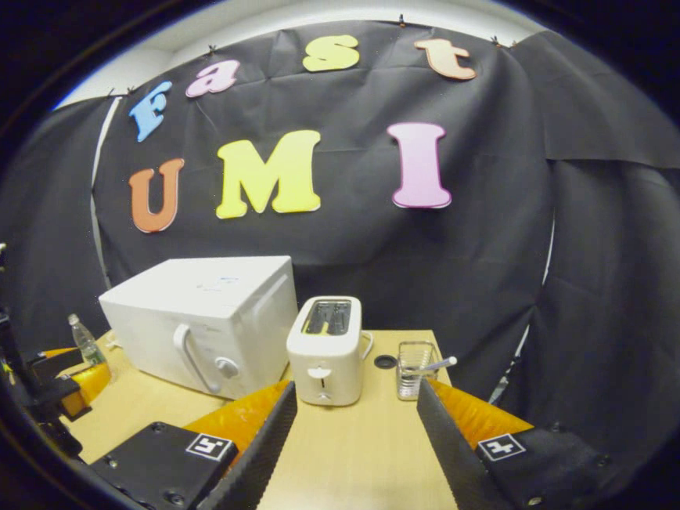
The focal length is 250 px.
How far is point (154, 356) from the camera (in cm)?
41.9
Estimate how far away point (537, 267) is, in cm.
69.4
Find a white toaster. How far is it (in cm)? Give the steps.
Location: (324, 338)
Opposite edges: (287, 350), (361, 350)
Size in the image = 361 - 287 = 74 px
Actual size ≈ 12.5 cm
Depth = focal length · actual size / size in the image = 250 · 12.5 / 74 = 42.2 cm
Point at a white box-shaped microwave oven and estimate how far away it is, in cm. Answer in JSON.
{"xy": [199, 314], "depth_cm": 33.1}
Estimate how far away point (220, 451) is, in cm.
6.0
